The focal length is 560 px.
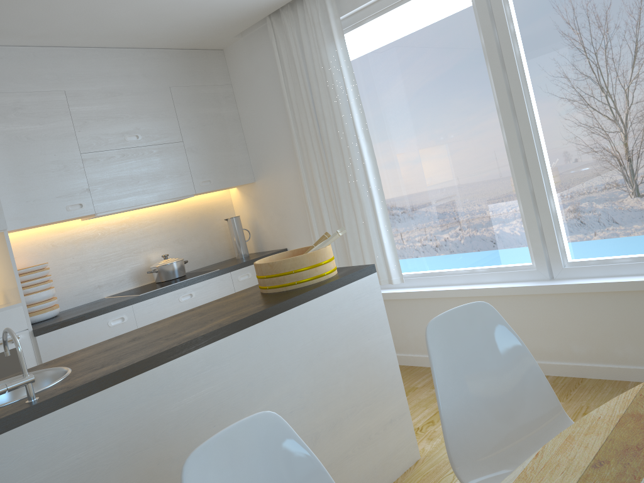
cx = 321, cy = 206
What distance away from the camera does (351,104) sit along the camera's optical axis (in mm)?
3778

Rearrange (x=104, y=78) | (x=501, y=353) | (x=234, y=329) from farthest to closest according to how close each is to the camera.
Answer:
(x=104, y=78) → (x=234, y=329) → (x=501, y=353)

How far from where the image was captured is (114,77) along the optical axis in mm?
3999

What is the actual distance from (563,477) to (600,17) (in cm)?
246

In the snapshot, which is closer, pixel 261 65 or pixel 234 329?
pixel 234 329

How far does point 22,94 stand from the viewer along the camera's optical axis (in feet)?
11.6

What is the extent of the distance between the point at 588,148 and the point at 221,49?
305 centimetres

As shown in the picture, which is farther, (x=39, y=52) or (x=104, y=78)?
(x=104, y=78)

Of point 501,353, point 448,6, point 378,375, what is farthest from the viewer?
point 448,6

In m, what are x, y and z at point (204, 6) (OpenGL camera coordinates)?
(-0.77, 1.32, -3.66)

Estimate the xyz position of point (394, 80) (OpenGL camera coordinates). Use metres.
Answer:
(0.48, 0.84, -3.70)

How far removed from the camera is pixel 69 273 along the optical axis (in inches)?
156

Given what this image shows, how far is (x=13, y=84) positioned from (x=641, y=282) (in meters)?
3.79

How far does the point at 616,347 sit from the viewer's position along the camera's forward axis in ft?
9.61

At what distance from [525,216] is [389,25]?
4.94 ft

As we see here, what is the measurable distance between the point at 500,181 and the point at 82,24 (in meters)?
2.75

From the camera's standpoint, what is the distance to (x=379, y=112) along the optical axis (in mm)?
3826

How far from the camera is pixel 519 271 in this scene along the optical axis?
330 centimetres

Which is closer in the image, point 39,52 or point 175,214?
point 39,52

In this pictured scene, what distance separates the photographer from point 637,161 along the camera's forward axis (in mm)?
2785

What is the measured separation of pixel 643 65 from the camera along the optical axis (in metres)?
2.69

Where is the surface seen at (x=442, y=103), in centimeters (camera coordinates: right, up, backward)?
(75, 64, -348)

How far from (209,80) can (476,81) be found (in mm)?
2255
